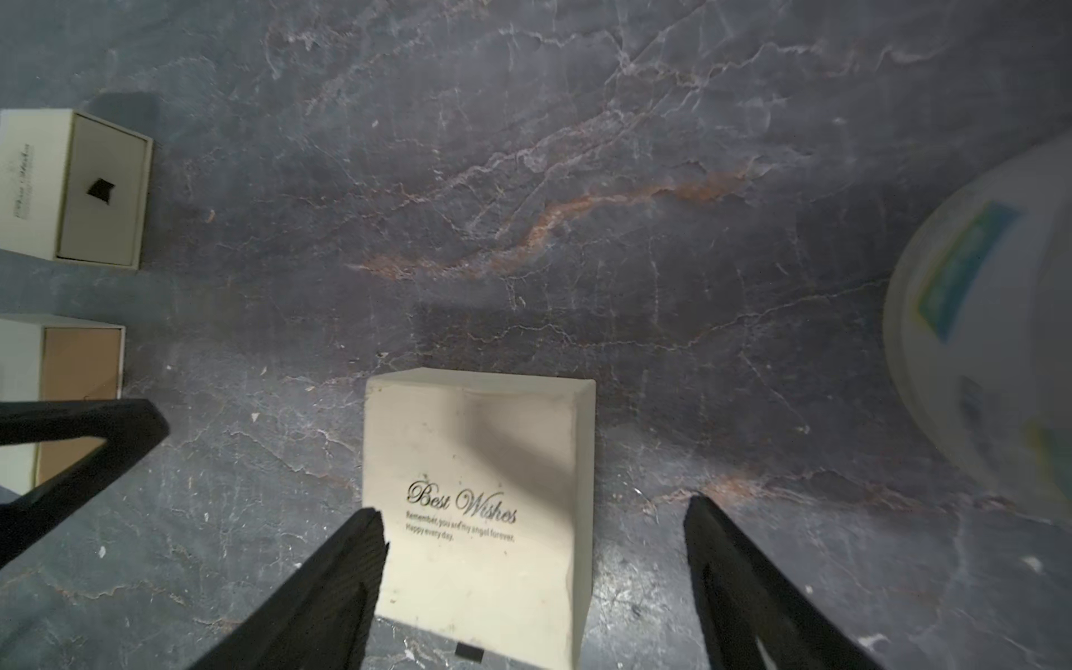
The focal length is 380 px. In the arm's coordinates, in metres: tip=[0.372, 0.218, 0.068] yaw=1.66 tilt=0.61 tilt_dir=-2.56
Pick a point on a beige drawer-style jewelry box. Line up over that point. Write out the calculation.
Beige drawer-style jewelry box: pixel (475, 493)
Spot straight below the gripper: (551, 507)
Gap right in the image: about -0.025 m
Gap up in the image: about 0.000 m
Image right, in the arm's axes = (cos(yaw), sin(yaw)) = (cos(1.66), sin(1.66)) = (-0.089, 0.996)
Image up, in the arm's axes = (-sin(yaw), cos(yaw)) = (-0.996, -0.089)
Move = gap right * image right + gap up * image up = -0.025 * (-0.089, 0.996) + 0.000 * (-0.996, -0.089) = (0.002, -0.025) m
New position = tip + move = (0.372, 0.218) + (0.002, -0.025) = (0.374, 0.193) m
Distance to move = sqrt(0.002^2 + (-0.025)^2) = 0.025 m
Lined up to begin with (within 0.02 m)? 0.025 >= 0.02, so no
